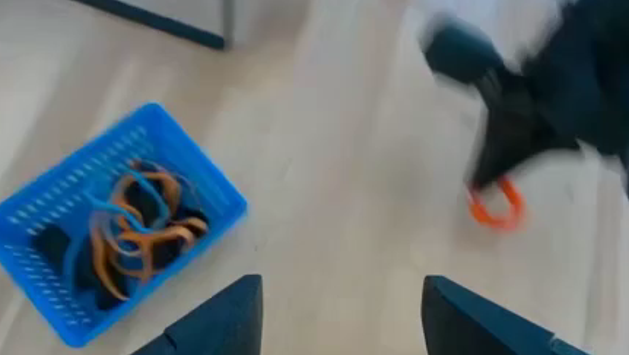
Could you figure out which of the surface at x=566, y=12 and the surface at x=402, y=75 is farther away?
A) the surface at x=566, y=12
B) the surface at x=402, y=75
B
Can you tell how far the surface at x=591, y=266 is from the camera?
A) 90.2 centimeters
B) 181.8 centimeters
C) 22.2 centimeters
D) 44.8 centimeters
D
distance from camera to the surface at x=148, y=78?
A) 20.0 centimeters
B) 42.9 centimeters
B
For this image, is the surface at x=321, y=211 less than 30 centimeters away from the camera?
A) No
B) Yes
A
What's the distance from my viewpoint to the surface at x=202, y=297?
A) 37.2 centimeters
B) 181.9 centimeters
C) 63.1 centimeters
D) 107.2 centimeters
A
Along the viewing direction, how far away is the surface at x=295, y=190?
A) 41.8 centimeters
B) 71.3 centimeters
A
